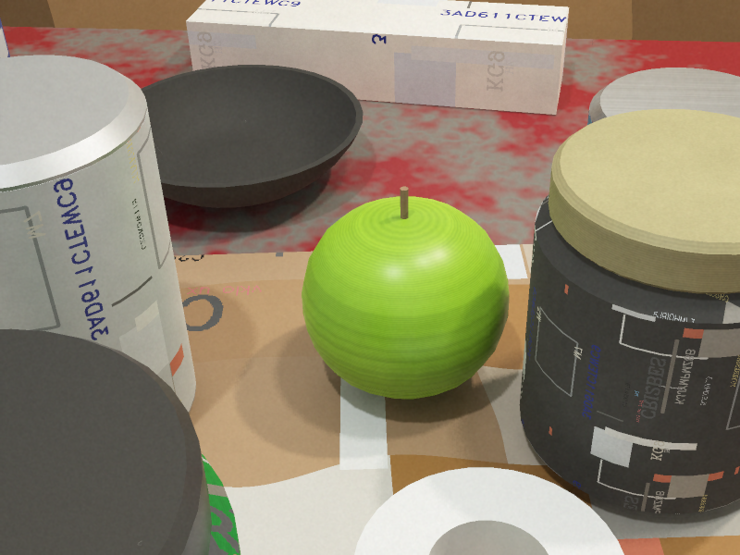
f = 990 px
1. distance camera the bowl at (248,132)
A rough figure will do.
Around 47 cm
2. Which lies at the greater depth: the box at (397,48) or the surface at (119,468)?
The box at (397,48)
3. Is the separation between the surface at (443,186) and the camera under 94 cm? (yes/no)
Yes
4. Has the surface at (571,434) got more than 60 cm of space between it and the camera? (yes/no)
No
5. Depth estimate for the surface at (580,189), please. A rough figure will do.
Around 25 cm
